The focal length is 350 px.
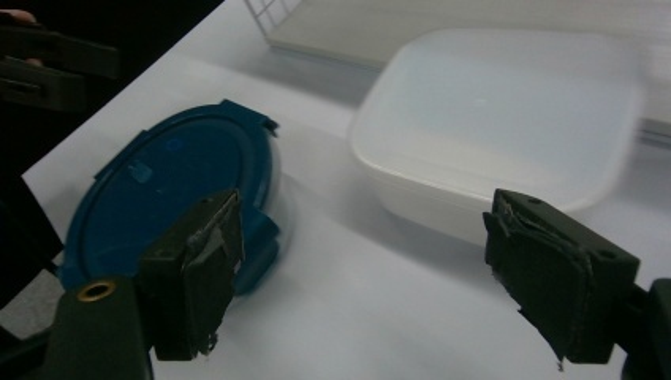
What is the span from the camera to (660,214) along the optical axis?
177mm

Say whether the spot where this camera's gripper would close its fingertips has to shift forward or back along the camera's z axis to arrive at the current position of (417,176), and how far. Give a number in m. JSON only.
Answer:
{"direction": "forward", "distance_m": 0.050}

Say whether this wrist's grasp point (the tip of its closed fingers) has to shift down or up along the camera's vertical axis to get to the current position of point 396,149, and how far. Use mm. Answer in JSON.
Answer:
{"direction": "up", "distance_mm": 27}

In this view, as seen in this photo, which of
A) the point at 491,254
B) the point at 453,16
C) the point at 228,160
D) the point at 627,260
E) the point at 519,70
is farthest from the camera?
the point at 453,16

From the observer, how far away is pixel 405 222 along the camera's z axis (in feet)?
0.73

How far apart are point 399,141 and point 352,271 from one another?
90 mm

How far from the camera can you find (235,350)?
216 mm

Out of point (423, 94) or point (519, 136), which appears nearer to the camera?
point (519, 136)

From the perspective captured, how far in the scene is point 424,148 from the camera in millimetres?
170

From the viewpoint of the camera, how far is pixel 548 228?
0.247 feet

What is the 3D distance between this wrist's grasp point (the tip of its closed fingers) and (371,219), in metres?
0.12

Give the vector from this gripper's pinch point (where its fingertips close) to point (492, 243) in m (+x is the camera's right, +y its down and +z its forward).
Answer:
(0.034, 0.008, -0.020)

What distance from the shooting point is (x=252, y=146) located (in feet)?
0.68

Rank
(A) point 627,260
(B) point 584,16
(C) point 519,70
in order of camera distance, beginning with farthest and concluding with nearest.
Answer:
(B) point 584,16, (C) point 519,70, (A) point 627,260

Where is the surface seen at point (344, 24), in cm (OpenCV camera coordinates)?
(0.9, -16.5, 34.3)

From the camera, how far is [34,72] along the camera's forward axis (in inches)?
7.83

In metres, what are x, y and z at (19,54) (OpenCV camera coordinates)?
(-0.228, -0.098, 0.248)

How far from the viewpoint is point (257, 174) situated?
0.19 m

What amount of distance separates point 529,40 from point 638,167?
3.75 inches

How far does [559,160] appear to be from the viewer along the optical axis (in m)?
0.14

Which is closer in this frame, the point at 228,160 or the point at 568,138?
the point at 568,138

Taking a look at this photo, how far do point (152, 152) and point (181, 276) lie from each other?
0.20 meters

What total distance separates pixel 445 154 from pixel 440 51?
76mm

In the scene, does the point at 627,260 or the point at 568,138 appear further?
the point at 568,138

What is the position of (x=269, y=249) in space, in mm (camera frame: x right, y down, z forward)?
(-35, 32, 187)

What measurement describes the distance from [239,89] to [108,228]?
207 millimetres

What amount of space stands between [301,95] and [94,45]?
17.1 cm
